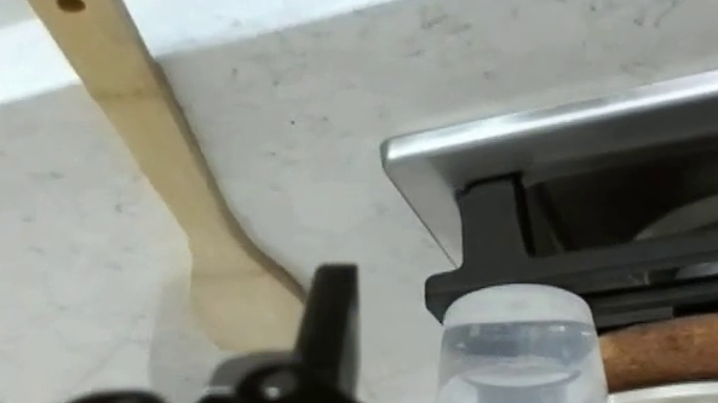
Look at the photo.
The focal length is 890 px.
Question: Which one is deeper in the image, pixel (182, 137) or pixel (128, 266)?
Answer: pixel (128, 266)

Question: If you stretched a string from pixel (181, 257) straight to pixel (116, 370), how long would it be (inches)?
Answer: roughly 6.6 in

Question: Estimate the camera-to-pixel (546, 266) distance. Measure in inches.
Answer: roughly 12.6 in

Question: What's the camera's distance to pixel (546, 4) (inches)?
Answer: roughly 10.6 in

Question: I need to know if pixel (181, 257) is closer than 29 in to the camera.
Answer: yes

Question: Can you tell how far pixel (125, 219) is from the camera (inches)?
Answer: roughly 15.6 in

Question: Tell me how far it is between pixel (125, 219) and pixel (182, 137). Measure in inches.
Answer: roughly 3.3 in

